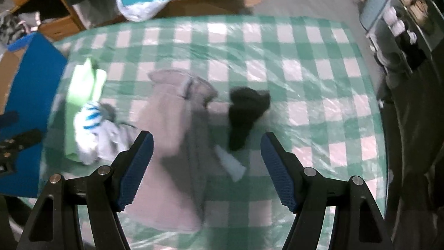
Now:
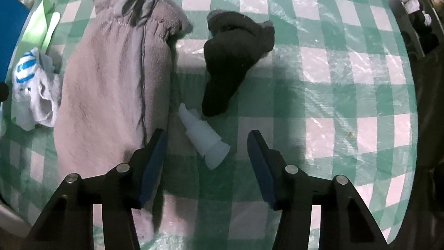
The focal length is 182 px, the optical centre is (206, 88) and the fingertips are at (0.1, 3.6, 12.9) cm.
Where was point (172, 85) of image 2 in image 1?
[207, 132]
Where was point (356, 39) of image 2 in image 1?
[329, 89]
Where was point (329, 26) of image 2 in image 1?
[309, 84]
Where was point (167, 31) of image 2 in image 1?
[205, 100]
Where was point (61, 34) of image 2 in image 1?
[110, 90]
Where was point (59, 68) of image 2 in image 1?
[114, 118]
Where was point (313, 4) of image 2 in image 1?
[297, 68]
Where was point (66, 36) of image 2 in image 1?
[116, 92]
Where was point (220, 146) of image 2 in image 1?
[240, 168]
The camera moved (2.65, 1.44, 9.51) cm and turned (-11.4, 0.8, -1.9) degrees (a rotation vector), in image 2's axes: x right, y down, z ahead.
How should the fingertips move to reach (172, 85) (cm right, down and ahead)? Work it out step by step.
Same point in image 1: (207, 132)
Lens distortion: small
Corrected for the turn = (207, 132) rotated by (11.4, -0.8, 1.9) degrees = (204, 95)
Disparity in x = 204 − 172 = 32 px
Pixels from centre = 204 − 206 = -2 px
Depth = (focal length × move right − pixels from centre × move ahead) ÷ disparity = (182 × 2.65 − (-2) × 9.51) ÷ 32 = (482.3 − (-19.02)) ÷ 32 = 501.32 ÷ 32 = 15.7 cm
Right of the camera = (x − centre x) × depth ÷ focal length = (172 − 206) × 15.7 ÷ 182 = -2.9 cm
Down from the camera = (y − centre y) × depth ÷ focal length = (85 − 88) × 15.7 ÷ 182 = -0.3 cm
From the fingertips = (right, down, depth) − fingertips = (-2.9, -0.3, 15.7) − (0.1, 3.6, 12.9) = (-3.0, -3.9, 2.8) cm
Would the fingertips close on that exact spot? no
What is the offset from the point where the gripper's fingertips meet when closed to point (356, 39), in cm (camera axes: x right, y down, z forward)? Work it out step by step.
Same point in image 1: (329, 89)
Lens distortion: too large to triangulate
Depth ≈ 14.5 cm
Right of the camera ≈ 16.7 cm
Down from the camera ≈ -5.5 cm
From the fingertips = (right, down, depth) − fingertips = (16.7, -5.5, 14.5) − (0.1, 3.6, 12.9) = (16.6, -9.1, 1.6) cm
Would the fingertips close on that exact spot? no
